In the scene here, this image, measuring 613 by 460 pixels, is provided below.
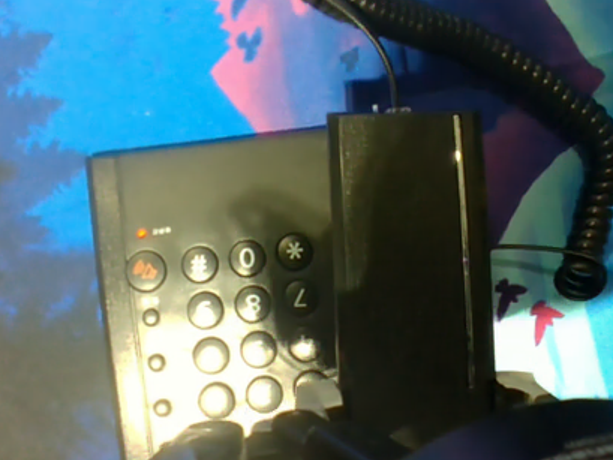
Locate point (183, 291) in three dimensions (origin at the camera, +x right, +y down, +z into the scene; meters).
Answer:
(-0.047, 0.023, 0.257)

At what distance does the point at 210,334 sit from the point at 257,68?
0.106 metres

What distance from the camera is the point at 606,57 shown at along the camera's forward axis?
0.910ft

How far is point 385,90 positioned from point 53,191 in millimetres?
141

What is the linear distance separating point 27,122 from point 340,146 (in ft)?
0.492

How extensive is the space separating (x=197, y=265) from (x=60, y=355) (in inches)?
3.32

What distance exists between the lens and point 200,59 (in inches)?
10.54

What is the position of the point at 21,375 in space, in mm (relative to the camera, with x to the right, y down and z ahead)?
(-124, 63, 293)

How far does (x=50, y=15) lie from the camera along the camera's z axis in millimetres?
261

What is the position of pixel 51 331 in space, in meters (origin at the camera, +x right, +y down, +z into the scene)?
(-0.109, 0.044, 0.290)

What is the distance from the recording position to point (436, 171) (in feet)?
0.584

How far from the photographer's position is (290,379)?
0.260 m

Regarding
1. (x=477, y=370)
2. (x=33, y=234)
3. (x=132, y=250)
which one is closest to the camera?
(x=477, y=370)

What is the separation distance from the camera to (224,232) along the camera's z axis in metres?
0.258

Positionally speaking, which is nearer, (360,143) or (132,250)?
(360,143)

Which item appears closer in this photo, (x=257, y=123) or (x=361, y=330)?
(x=361, y=330)

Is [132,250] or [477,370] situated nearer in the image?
[477,370]

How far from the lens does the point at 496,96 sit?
0.279m

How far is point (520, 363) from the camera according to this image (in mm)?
307

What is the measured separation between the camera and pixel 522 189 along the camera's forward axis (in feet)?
0.945

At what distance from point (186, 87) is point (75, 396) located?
14.3 centimetres

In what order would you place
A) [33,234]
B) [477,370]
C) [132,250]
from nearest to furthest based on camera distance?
[477,370] < [132,250] < [33,234]
